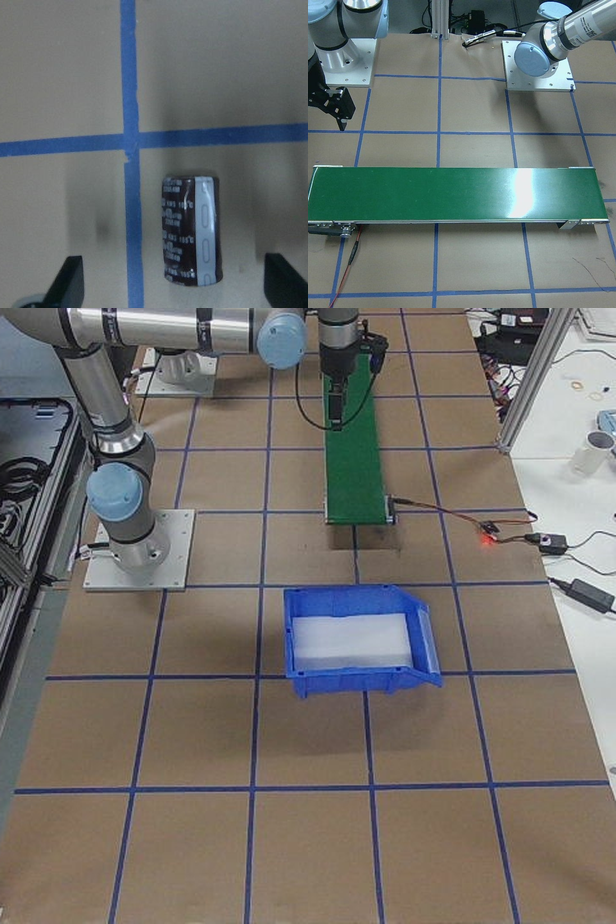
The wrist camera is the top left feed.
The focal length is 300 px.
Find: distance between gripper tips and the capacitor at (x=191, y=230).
0.032 m
